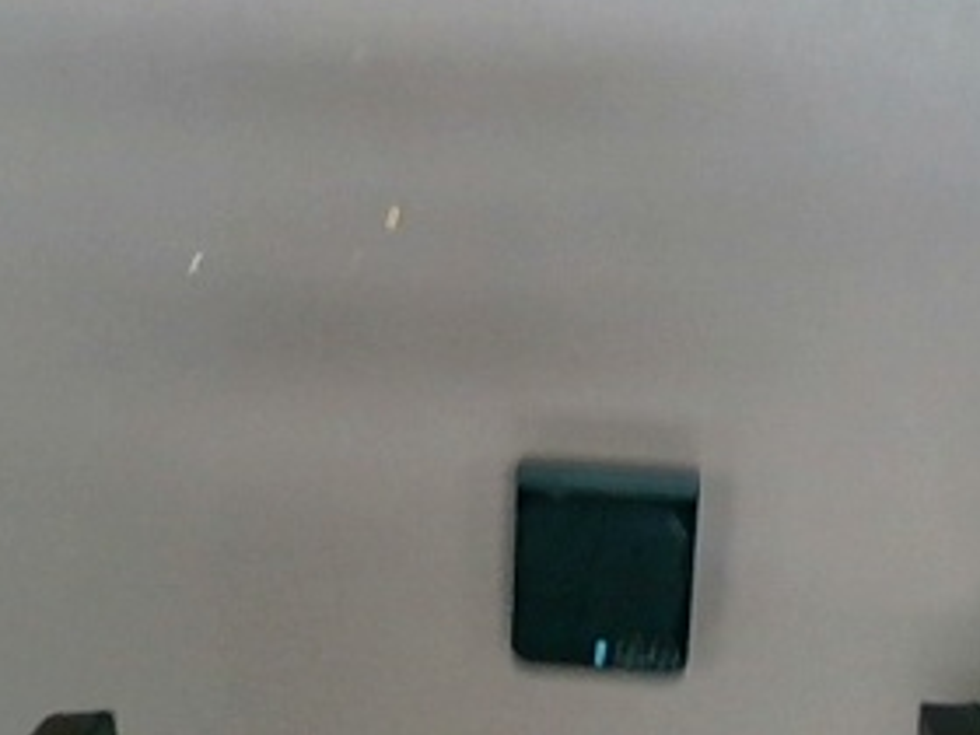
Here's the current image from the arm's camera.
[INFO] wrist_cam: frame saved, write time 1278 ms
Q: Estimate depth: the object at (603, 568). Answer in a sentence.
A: In camera coordinates, the object at (603, 568) has a depth of 52.8 centimetres.
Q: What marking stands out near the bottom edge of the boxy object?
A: A small light-blue bar
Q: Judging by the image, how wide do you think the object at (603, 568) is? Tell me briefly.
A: Edge to edge, the object at (603, 568) spans 7.0 centimetres.
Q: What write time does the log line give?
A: 1278 ms
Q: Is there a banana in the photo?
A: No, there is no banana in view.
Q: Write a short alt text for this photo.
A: Dark boxy object on a plain grey surface
